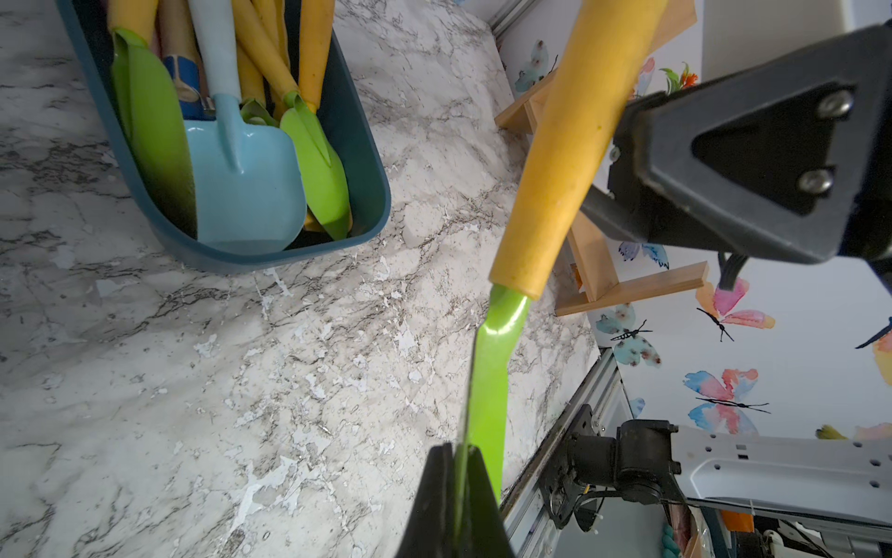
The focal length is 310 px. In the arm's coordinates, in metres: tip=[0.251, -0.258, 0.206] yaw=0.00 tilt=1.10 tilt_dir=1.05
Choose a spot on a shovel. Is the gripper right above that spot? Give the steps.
Shovel: pixel (249, 189)
Where the gripper would land: (258, 444)
Error right in the image ≈ -0.054 m
Error up in the image ≈ 0.146 m
Image right, in the arm's axes = (cos(yaw), sin(yaw)) = (cos(0.00), sin(0.00)) = (1.000, 0.000)
Image up, in the arm's axes = (-sin(yaw), cos(yaw)) = (0.000, 1.000)
Move = error right × image right + error up × image up = -0.054 × (1.000, 0.000) + 0.146 × (0.000, 1.000) = (-0.054, 0.146) m
Goal = tip + move = (0.251, -0.258) + (-0.054, 0.146) = (0.197, -0.112) m
Distance to move = √((-0.054)² + 0.146²) = 0.156 m
Lined up (within 0.02 m)? 0.156 ≥ 0.02, so no
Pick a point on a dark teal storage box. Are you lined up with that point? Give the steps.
Dark teal storage box: pixel (342, 117)
Where the gripper would land: (258, 444)
Error right in the image ≈ -0.003 m
Error up in the image ≈ 0.251 m
Image right, in the arm's axes = (cos(yaw), sin(yaw)) = (cos(0.00), sin(0.00)) = (1.000, 0.000)
Image up, in the arm's axes = (-sin(yaw), cos(yaw)) = (0.000, 1.000)
Move = error right × image right + error up × image up = -0.003 × (1.000, 0.000) + 0.251 × (0.000, 1.000) = (-0.003, 0.251) m
Goal = tip + move = (0.251, -0.258) + (-0.003, 0.251) = (0.248, -0.007) m
Distance to move = √((-0.003)² + 0.251²) = 0.251 m
Lined up (within 0.02 m)? 0.251 ≥ 0.02, so no
